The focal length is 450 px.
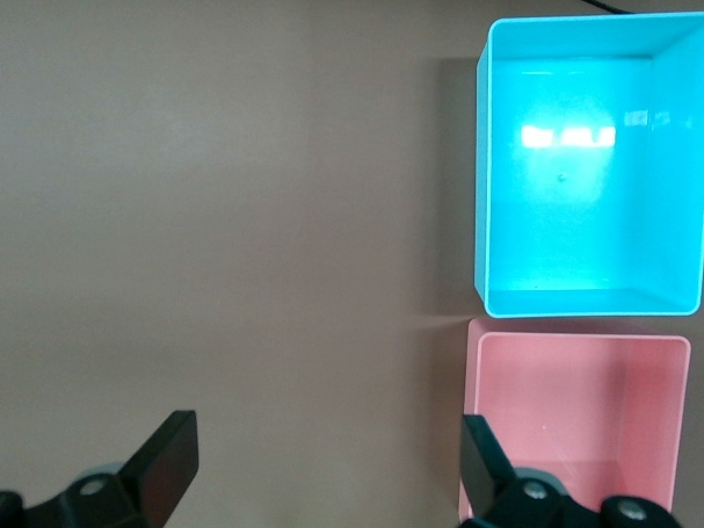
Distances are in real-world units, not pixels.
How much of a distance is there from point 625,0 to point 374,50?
1.046 feet

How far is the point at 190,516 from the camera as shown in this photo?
673 millimetres

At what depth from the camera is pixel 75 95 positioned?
599 millimetres

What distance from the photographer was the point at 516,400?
0.621 meters

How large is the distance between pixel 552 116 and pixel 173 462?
0.590 meters

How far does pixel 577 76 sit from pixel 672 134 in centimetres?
13.3

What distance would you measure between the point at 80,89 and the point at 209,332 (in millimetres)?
367

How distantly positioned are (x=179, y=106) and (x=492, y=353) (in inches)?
21.11

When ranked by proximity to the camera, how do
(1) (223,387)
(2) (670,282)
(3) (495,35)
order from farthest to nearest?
1. (1) (223,387)
2. (2) (670,282)
3. (3) (495,35)

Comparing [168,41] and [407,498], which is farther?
[407,498]

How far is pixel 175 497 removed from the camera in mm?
135

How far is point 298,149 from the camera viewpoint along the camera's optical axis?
1.944 feet

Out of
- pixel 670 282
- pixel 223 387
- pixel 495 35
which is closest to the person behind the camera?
pixel 495 35

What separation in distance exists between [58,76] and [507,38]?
0.574m

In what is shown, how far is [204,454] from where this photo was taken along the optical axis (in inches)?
25.90

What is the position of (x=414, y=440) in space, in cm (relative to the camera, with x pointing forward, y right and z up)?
(63.7, 8.9, -25.1)

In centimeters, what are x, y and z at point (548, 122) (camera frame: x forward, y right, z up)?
(56.9, 25.3, 18.3)

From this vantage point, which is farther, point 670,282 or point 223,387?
point 223,387

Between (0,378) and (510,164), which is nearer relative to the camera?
(510,164)

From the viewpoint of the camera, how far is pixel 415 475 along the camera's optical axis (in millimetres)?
644

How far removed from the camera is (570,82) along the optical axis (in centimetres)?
56.1

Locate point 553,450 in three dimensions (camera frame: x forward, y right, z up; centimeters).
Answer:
(62.7, 28.6, -26.5)

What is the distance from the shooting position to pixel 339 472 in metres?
0.650
